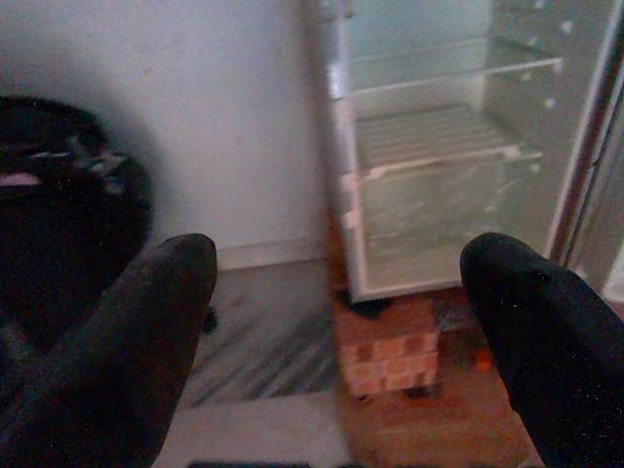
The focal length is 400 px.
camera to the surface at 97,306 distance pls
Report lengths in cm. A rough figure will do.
The surface at 97,306 sits about 7 cm away.
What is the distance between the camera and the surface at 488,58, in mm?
The depth is 889 mm.
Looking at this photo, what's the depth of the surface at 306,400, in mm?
About 958 mm.
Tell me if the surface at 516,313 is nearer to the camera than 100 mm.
yes
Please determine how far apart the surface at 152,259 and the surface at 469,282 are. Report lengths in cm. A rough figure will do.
It's about 7 cm.
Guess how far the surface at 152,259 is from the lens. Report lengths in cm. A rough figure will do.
8 cm or so.
